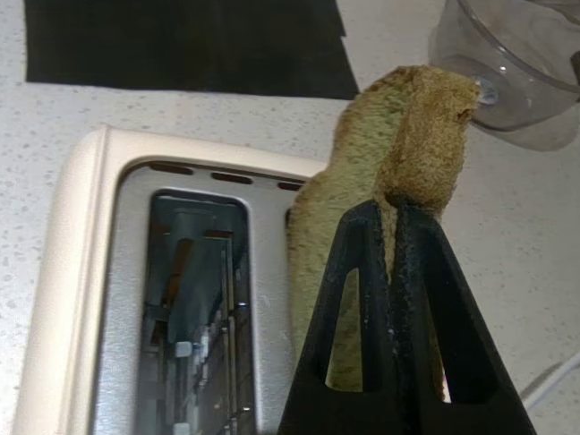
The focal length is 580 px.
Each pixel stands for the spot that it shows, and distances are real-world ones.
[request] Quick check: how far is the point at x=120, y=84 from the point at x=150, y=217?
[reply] 23.0 centimetres
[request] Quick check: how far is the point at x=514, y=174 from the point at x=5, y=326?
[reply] 41.8 centimetres
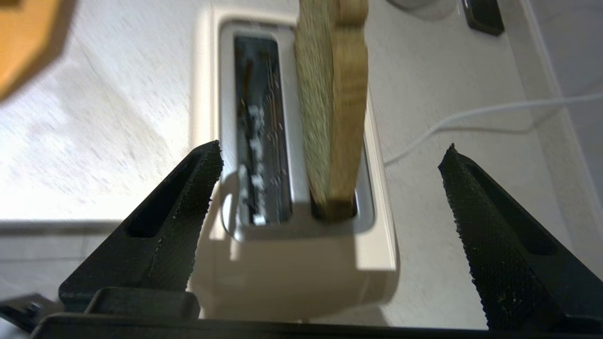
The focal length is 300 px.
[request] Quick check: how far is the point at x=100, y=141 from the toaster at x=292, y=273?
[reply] 24.9 centimetres
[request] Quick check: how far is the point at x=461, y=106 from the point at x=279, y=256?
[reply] 46.1 centimetres
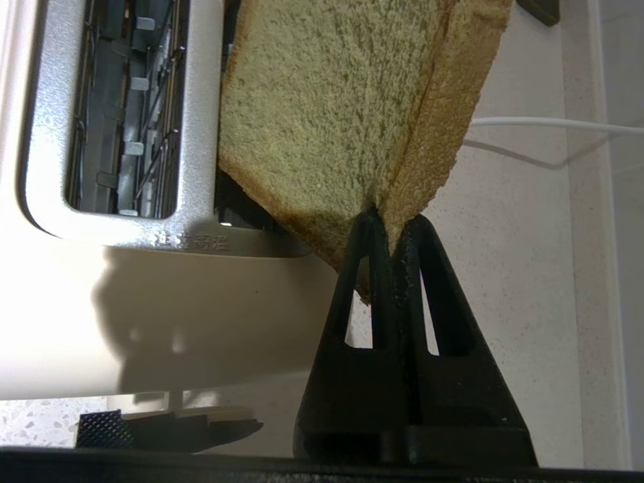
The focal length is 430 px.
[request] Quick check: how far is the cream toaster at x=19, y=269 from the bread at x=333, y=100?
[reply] 9.4 centimetres
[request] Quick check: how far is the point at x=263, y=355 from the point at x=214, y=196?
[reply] 5.6 centimetres
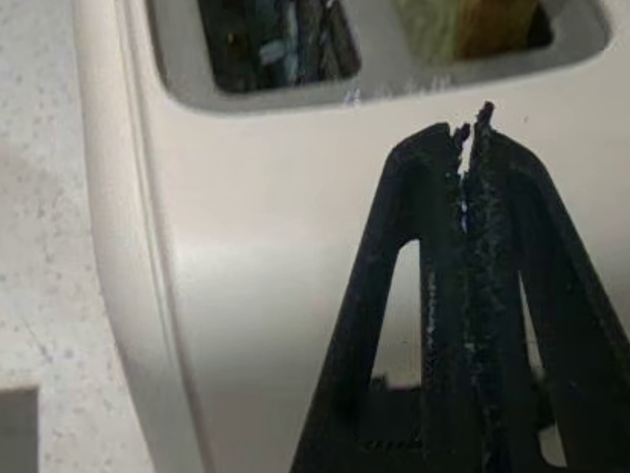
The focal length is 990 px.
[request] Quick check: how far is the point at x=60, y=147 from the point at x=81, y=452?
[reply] 13.2 centimetres
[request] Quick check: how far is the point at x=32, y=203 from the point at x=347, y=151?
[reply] 22.6 centimetres
